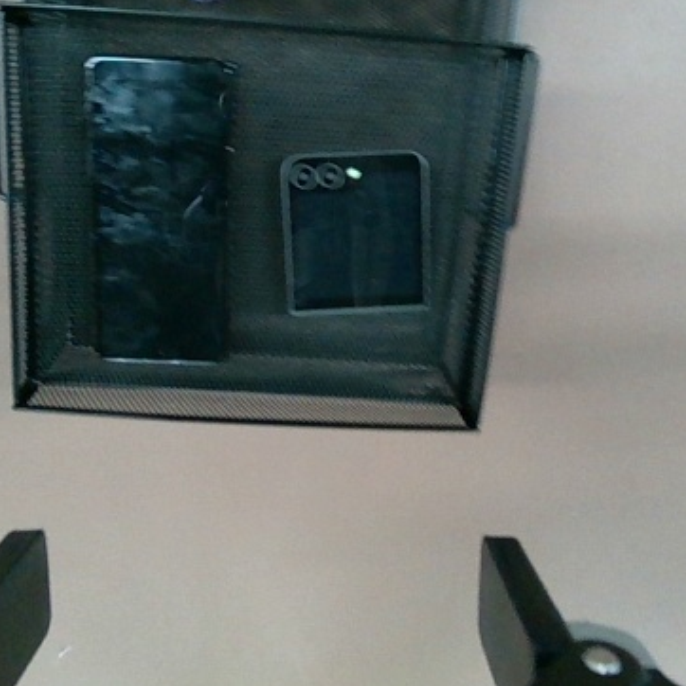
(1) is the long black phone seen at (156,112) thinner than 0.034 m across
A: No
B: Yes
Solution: A: No
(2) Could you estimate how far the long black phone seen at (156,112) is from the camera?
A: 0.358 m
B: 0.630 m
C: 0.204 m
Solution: A: 0.358 m
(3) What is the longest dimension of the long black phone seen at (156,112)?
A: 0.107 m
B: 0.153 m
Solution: B: 0.153 m
